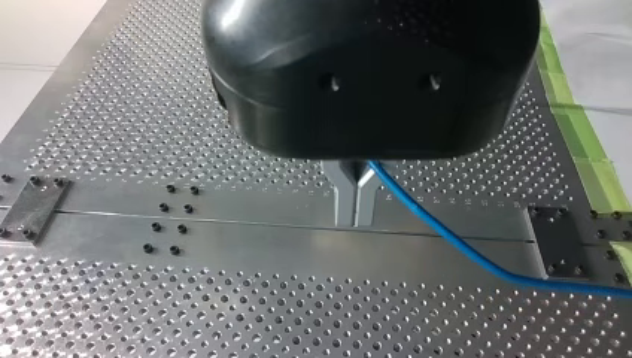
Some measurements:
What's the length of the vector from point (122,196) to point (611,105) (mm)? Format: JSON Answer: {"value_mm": 728}
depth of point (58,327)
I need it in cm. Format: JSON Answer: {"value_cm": 45.5}
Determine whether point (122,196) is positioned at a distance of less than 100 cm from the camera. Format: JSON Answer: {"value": true}
